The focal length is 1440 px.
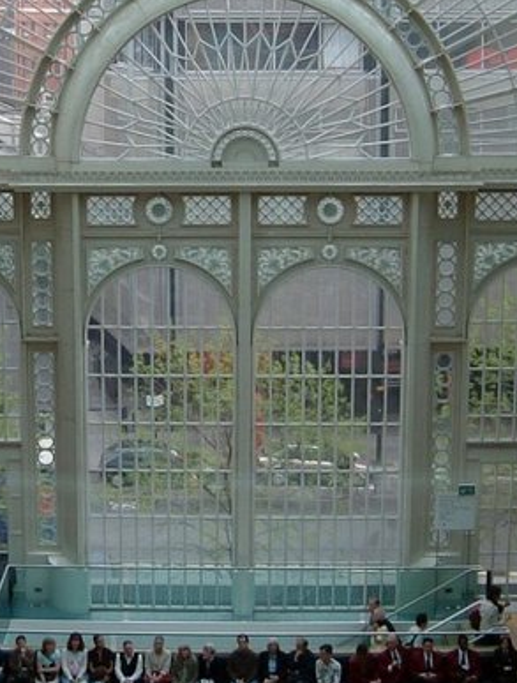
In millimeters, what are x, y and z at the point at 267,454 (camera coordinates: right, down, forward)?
(186, 2388, 30832)

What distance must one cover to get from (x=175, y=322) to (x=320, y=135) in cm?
494

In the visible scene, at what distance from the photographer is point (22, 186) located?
95.4ft

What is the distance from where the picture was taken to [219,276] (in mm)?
29965

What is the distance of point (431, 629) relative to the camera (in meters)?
28.2

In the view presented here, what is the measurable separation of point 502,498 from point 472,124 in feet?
26.3

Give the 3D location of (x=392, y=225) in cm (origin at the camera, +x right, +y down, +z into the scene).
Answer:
(278, -241, 2985)

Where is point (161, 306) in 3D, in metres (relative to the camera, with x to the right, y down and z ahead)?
(-2.03, -0.74, 30.24)

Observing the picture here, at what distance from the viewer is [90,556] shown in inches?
1232

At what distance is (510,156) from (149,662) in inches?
487

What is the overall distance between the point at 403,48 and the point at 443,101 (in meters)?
1.39

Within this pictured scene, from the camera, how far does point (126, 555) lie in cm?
3140

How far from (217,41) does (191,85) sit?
41.0 inches

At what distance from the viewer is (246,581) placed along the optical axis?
30.2 metres

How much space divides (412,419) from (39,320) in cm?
805

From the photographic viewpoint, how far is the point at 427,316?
1183 inches

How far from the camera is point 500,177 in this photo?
97.0 ft

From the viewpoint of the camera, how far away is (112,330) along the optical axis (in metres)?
30.4
